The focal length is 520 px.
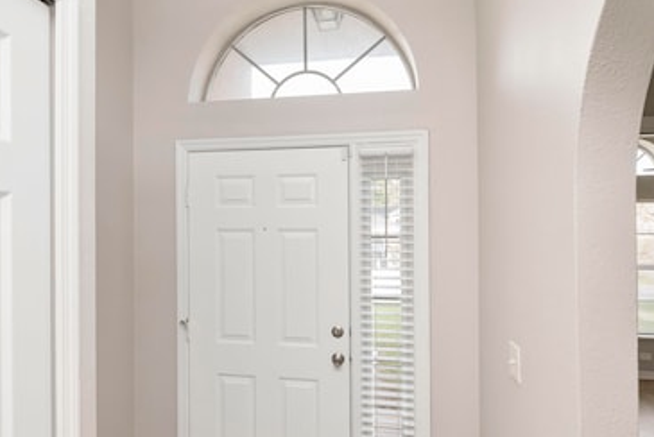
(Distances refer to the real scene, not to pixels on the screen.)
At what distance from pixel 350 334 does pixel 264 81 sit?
1.47 metres

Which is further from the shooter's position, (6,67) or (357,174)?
(357,174)

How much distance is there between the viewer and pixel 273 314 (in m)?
2.76

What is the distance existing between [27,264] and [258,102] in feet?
6.18

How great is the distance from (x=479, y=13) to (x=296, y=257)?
1.48 metres

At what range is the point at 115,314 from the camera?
268 cm

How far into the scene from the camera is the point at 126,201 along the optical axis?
112 inches

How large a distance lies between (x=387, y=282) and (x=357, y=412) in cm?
69

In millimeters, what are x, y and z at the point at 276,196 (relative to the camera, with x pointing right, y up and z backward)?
(-273, 117, -2771)

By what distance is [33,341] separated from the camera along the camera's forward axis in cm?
111

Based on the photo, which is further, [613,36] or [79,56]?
[79,56]

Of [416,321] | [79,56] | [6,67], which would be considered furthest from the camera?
[416,321]

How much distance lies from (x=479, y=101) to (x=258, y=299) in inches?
58.9

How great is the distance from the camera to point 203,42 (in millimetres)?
2866

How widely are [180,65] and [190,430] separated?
6.59ft

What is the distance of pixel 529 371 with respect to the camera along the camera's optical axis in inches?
63.9

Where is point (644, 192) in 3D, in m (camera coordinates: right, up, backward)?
(3.63, 0.29, -6.25)

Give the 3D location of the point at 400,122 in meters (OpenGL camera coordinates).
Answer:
(0.37, 0.48, -2.70)

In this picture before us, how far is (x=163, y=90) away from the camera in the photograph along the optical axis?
2889 millimetres

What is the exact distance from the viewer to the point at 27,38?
1122mm

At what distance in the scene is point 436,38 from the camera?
8.82 feet

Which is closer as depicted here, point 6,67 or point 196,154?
point 6,67

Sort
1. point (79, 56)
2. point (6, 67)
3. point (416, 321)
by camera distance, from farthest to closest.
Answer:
point (416, 321)
point (79, 56)
point (6, 67)
